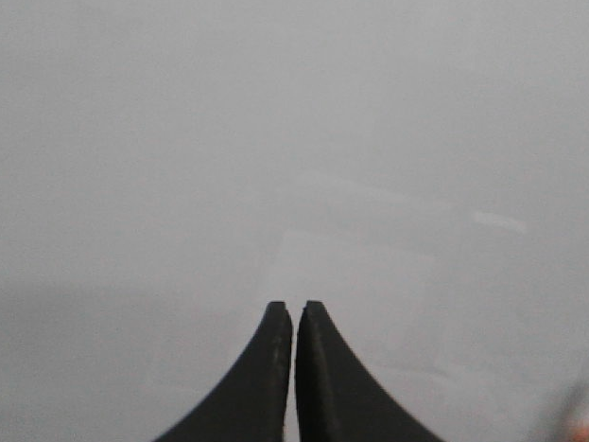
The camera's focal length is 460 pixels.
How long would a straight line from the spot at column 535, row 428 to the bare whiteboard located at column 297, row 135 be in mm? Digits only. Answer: 203
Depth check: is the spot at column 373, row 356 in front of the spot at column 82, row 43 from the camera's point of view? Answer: no
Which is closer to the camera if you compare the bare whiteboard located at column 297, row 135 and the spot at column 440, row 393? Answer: bare whiteboard located at column 297, row 135
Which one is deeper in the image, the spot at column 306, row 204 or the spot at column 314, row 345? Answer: spot at column 306, row 204
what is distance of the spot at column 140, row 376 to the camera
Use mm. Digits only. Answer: 224
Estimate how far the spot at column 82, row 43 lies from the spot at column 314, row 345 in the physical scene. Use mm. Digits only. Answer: 150
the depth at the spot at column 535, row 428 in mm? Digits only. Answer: 255
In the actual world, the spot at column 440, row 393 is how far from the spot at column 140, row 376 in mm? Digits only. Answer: 148
